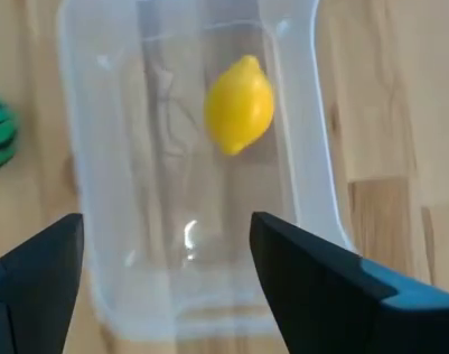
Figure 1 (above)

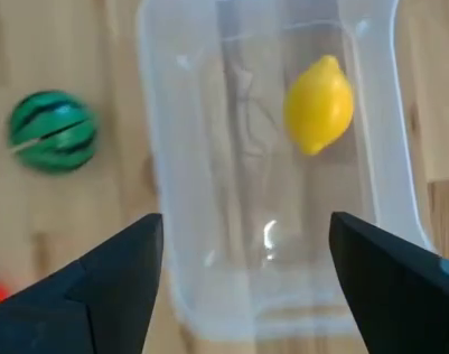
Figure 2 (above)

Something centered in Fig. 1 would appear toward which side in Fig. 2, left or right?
right

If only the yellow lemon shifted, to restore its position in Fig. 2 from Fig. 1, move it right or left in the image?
right

